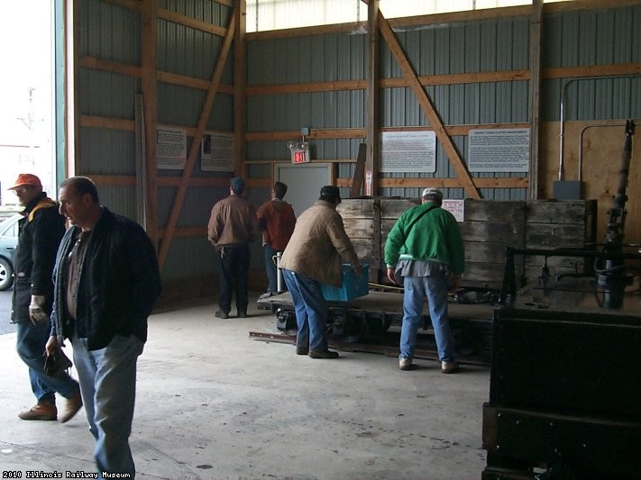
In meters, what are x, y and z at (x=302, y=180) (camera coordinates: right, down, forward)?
(-0.33, -1.08, 13.98)

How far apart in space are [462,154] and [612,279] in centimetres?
810

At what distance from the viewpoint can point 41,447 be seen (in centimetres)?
562

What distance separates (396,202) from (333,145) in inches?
117

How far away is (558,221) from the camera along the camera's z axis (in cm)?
1027

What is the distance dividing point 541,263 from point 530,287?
612 centimetres

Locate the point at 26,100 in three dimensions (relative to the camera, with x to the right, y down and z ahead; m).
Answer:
(-8.32, -3.95, 21.68)

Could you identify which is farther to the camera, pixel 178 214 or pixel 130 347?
pixel 178 214

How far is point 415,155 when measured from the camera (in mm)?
12962

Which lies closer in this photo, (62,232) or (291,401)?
(62,232)

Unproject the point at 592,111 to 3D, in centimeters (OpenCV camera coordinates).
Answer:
(416, -197, 1174)

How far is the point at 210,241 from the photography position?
500 inches

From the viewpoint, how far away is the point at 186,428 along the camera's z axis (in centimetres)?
613

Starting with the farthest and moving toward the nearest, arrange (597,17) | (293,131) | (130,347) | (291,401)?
1. (293,131)
2. (597,17)
3. (291,401)
4. (130,347)

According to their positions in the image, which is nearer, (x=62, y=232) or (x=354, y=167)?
(x=62, y=232)

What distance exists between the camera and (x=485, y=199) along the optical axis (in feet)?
36.6

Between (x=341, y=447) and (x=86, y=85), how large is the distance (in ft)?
24.6

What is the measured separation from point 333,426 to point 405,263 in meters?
2.34

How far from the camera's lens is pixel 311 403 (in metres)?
6.93

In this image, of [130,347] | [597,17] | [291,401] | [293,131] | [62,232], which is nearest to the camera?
[130,347]

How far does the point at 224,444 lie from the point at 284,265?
3.10 metres

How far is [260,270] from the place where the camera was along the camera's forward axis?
47.4 ft

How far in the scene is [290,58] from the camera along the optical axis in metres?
14.1
